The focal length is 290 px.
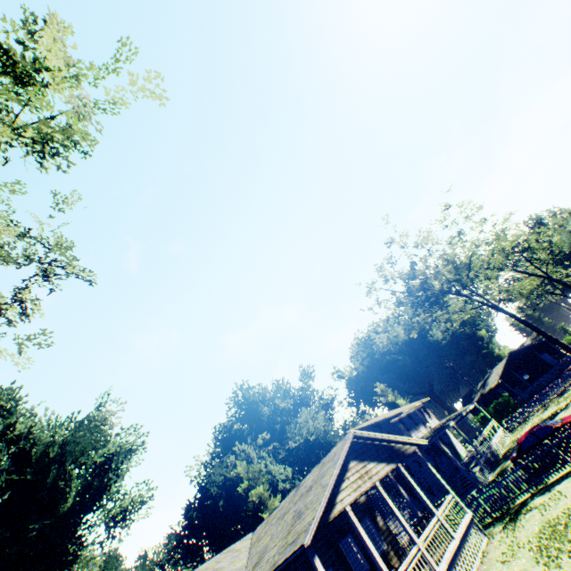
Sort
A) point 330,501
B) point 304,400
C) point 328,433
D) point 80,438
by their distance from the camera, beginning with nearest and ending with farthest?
1. point 330,501
2. point 80,438
3. point 328,433
4. point 304,400

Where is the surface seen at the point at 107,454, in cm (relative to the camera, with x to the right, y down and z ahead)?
(-1949, 1852, 3127)

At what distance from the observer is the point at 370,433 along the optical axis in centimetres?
1478

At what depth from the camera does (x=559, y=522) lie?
10.4 meters

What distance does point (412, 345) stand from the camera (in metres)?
79.7

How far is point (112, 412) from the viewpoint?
41.0 metres

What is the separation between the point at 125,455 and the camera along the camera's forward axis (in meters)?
33.4

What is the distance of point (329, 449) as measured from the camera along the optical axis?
45906 mm

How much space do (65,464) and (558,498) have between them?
43.0 metres

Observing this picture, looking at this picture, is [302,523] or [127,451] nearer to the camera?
[302,523]

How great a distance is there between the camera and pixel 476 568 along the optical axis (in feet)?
39.8

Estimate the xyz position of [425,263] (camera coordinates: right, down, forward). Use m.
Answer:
(15.94, -2.50, 32.59)

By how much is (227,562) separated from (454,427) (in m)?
22.6

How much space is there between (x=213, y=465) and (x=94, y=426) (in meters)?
24.3

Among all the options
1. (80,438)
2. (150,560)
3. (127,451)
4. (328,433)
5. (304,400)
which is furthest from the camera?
(150,560)

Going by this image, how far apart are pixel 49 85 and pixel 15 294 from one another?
7.95 meters

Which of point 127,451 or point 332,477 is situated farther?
point 127,451

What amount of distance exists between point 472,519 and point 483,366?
73.8m

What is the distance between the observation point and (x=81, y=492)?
32000mm

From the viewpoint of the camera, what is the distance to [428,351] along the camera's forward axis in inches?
2923

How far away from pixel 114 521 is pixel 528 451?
127 feet

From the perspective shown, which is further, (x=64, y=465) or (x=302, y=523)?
(x=64, y=465)

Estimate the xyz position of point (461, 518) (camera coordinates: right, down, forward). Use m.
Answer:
(9.13, 12.09, 14.79)
